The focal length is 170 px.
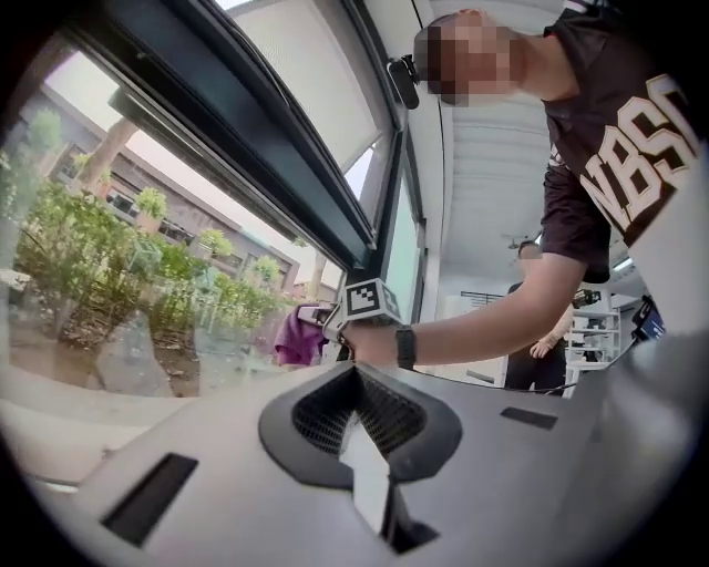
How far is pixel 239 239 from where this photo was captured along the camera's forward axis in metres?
0.258

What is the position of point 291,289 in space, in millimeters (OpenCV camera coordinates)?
(-145, 19, 379)

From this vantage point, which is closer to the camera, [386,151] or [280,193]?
[280,193]

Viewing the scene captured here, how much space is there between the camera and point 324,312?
289 millimetres

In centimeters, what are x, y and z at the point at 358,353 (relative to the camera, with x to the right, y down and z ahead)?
(0.7, 10.7, 23.6)

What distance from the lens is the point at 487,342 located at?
0.591 ft

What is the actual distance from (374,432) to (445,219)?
8.446ft

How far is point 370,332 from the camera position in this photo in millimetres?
237

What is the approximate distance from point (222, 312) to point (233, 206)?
0.603 ft

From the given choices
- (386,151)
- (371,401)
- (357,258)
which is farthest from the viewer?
(386,151)

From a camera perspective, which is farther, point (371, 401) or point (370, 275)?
point (370, 275)

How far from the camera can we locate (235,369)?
264 millimetres

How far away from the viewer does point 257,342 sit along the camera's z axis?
0.311 metres

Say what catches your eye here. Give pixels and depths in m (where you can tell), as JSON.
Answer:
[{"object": "cloth", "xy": [297, 336], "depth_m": 0.307}, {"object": "glass", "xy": [110, 276]}]

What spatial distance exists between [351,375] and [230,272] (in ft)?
0.908

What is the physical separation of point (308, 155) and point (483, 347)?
383mm

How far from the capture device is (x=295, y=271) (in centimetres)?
38.0

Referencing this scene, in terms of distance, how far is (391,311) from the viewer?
0.796 ft
